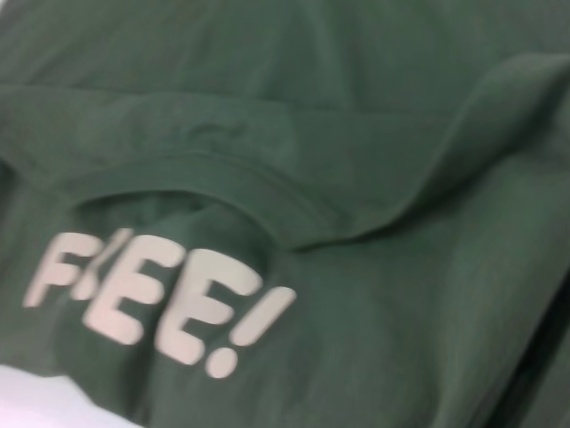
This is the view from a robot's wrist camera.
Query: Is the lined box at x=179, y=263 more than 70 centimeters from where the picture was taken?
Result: not in view
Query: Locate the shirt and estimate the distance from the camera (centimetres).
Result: x=359, y=90, 32.2 centimeters
